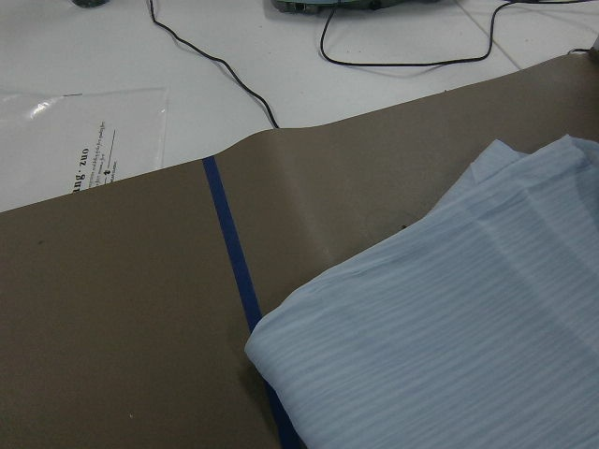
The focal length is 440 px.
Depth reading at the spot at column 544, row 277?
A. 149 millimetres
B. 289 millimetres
B.

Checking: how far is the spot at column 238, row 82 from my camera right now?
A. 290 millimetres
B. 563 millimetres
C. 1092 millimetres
B.

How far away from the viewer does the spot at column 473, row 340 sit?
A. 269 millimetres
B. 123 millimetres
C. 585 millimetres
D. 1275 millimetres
A.

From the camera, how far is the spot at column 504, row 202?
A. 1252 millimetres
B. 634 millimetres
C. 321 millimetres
C.

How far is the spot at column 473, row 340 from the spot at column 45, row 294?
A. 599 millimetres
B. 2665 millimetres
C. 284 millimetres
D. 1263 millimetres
C.

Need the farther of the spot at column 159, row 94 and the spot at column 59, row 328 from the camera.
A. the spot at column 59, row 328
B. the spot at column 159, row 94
B.

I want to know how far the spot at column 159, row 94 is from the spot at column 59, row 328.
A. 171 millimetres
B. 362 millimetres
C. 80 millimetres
B.

